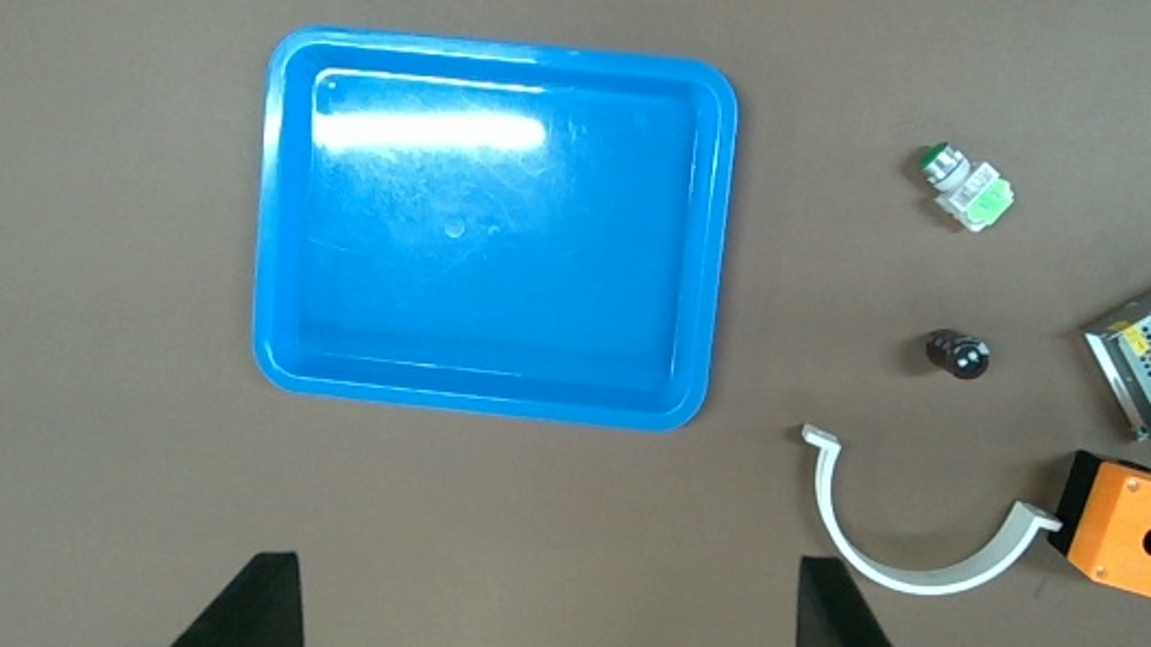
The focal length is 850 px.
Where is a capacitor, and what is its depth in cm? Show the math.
Location: (960, 353)
Edge pixels: (927, 353), (988, 353)
Span in the image = 988 - 927 = 61 px
Real span ≈ 4.0 cm
Distance = focal length × real span / span in the image = 850 × 4.0 / 61 = 55.7 cm
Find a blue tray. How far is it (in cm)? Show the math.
Location: (495, 216)
Edge pixels: (260, 205), (722, 249)
Span in the image = √((722 - 260)² + (249 - 205)²) = 464 px
Real span ≈ 33.2 cm
Distance = focal length × real span / span in the image = 850 × 33.2 / 464 = 60.8 cm
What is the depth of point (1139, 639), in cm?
64.2
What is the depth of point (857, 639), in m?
0.12
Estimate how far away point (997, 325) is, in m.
0.62
